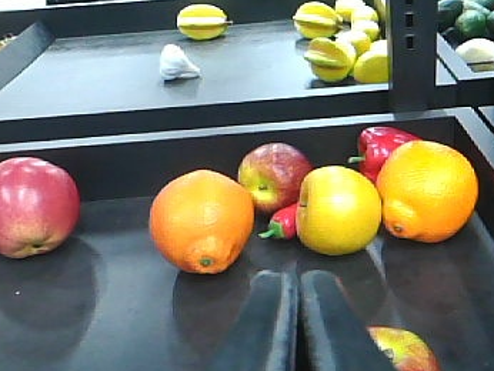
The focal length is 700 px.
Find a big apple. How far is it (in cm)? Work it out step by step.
Position in the image: (29, 200)
Edges: (27, 157), (27, 256)
Span in the image = 256 - 157 = 99 px
Actual span: about 9.5 cm
Distance from the camera = focal length * actual span / span in the image = 700 * 9.5 / 99 = 67.2 cm
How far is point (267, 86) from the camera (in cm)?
113.5
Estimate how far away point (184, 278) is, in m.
0.646
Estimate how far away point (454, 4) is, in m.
1.286
